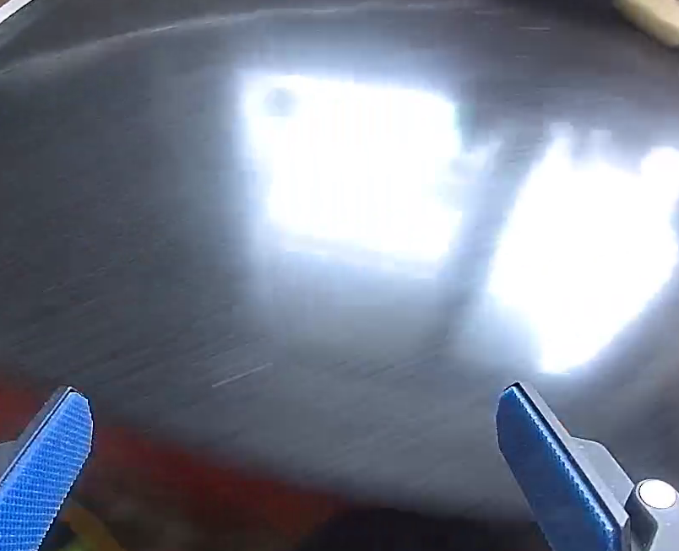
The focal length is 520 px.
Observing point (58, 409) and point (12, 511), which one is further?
point (58, 409)

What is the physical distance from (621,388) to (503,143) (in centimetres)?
15.3

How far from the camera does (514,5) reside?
16.52 inches

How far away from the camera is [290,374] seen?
0.608 ft

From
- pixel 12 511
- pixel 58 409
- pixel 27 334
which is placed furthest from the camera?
pixel 27 334

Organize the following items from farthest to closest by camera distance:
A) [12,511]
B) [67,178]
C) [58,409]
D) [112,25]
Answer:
[112,25]
[67,178]
[58,409]
[12,511]

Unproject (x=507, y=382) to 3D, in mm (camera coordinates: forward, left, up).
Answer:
(191, -66, -42)

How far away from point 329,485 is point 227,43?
0.29m

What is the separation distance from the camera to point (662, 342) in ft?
0.69

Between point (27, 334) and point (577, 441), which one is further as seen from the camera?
point (27, 334)

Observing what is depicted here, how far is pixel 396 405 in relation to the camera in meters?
0.18

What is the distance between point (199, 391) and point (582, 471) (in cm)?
13.3

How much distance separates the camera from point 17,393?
172 mm

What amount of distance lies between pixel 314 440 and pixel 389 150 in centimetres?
15.8

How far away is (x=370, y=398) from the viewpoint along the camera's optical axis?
18.3 cm

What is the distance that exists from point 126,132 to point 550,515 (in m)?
0.26

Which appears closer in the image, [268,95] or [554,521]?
[554,521]

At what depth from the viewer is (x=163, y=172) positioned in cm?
24.1

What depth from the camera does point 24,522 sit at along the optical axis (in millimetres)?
78

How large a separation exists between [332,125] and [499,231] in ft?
0.35

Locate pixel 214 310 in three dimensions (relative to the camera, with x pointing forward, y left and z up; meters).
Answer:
(0.198, 0.049, -0.014)

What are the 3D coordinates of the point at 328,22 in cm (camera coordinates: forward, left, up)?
(35.4, 0.5, 18.8)

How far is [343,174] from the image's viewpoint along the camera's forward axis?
25.1 cm
